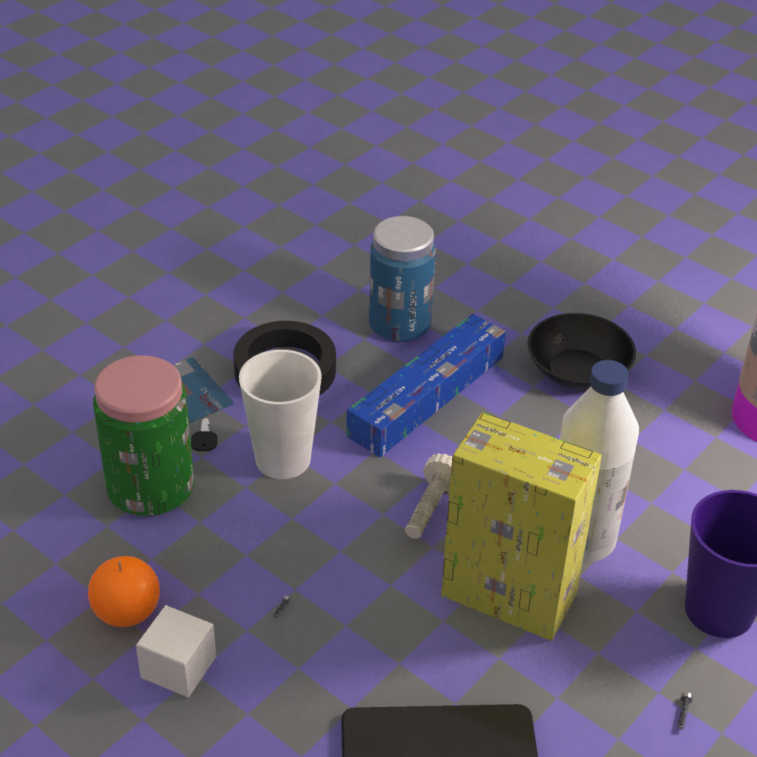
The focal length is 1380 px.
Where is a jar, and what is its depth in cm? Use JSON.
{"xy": [401, 278], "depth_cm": 140.4}
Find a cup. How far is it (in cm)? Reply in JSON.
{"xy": [718, 577], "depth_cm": 112.5}
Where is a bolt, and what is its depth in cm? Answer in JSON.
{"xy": [432, 493], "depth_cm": 126.7}
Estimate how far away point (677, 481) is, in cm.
132.1
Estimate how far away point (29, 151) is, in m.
1.727
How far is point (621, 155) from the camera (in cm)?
174.8
